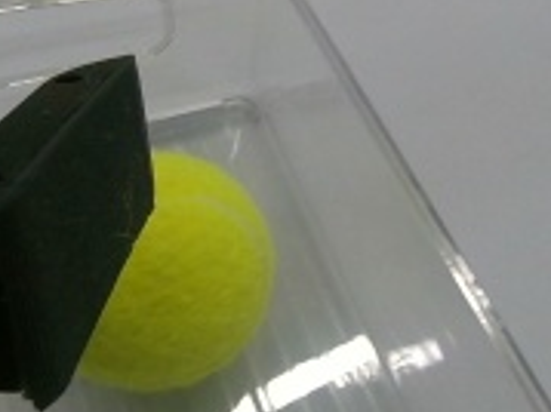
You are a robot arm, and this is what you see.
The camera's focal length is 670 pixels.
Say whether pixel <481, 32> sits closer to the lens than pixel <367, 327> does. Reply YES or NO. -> NO
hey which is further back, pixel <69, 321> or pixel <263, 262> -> pixel <263, 262>
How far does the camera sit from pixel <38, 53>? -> about 28.0 centimeters
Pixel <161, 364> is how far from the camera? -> about 17.6 centimeters
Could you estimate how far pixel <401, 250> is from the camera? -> about 19.4 centimeters
